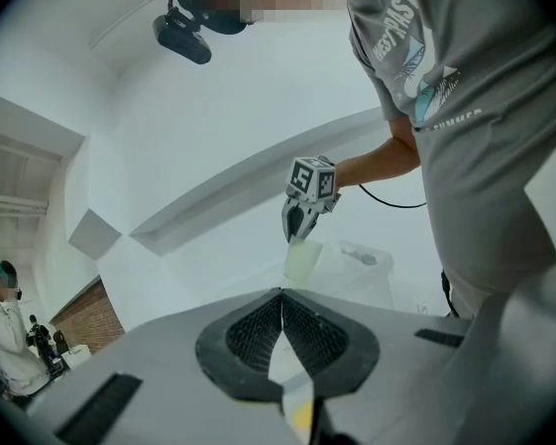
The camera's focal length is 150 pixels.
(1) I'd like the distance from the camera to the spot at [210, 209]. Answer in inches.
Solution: Close to 26.0 inches.
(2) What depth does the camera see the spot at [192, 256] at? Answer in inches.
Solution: Roughly 26.7 inches from the viewpoint.
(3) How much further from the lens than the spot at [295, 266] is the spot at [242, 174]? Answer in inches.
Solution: Depth difference is 10.0 inches.
